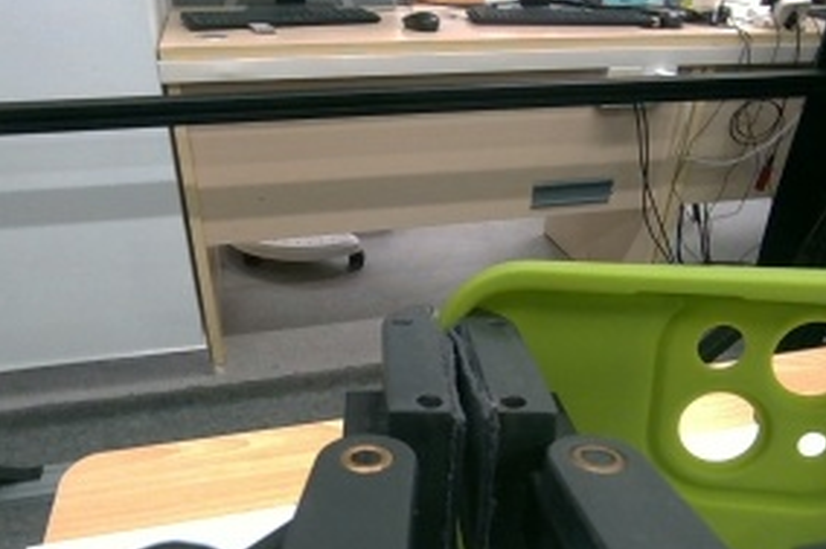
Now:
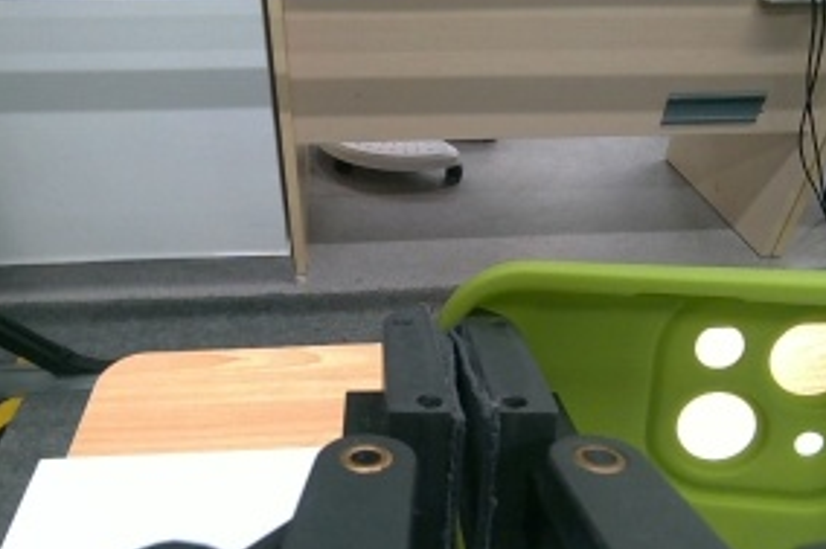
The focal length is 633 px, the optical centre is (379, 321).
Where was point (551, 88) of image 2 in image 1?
[433, 184]
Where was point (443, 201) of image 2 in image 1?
[349, 286]
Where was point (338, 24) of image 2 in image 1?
[240, 140]
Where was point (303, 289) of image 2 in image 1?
[222, 379]
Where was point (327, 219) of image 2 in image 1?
[240, 310]
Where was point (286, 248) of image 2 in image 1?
[203, 341]
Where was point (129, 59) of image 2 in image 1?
[43, 179]
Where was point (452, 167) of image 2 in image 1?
[354, 253]
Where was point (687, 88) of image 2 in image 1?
[548, 177]
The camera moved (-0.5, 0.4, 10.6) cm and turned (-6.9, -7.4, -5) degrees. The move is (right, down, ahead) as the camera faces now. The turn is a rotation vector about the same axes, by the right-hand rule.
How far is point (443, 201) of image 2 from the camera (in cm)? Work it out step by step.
Same point in image 1: (349, 286)
Lens distortion: small
With the camera's turn undone = (349, 286) rotated by (6.9, 7.4, 5) degrees = (438, 210)
Disparity in y = 210 - 201 = 9 px, too small to triangulate
Depth ≈ 180.5 cm
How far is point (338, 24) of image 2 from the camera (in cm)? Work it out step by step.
Same point in image 1: (240, 140)
Lens distortion: small
With the camera's turn undone = (240, 140) rotated by (6.9, 7.4, 5) degrees = (340, 50)
Disparity in y = 50 - 24 = 26 px
Pixels from centre = 50 - 321 = -271 px
Depth = (focal length * move down - pixels from centre * move ahead) / disparity = (633 * 0.4 - (-271) * 10.6) / 26 = (253.2 - (-2872.6)) / 26 = 3125.8 / 26 = 120.2 cm
